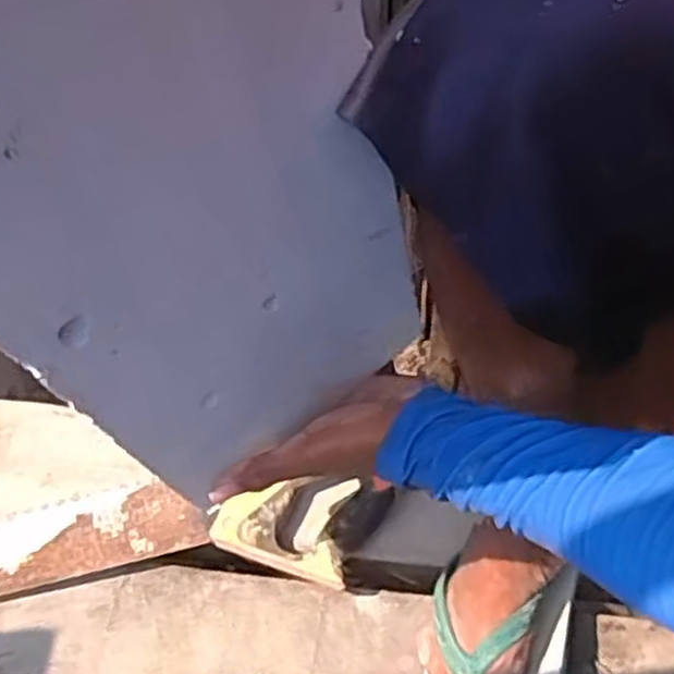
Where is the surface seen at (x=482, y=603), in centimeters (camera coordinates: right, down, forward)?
(10.9, 19.9, 61.6)

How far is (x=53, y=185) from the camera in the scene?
30.9 centimetres

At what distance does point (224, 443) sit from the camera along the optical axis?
0.506 metres

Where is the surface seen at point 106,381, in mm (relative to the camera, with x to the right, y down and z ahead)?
(-109, 21, 399)

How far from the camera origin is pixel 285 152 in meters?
0.375

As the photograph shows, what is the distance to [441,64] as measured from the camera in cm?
36.2

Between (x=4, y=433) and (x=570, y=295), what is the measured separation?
0.556 meters

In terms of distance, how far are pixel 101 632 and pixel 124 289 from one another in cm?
43.1

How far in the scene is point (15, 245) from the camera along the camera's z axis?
1.030 ft

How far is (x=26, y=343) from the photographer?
0.350 metres

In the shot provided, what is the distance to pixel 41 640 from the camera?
68.6 centimetres

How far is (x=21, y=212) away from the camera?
1.006ft

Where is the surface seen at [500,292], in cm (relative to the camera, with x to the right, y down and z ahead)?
(9.1, -2.5, 45.6)

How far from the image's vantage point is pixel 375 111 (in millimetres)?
365
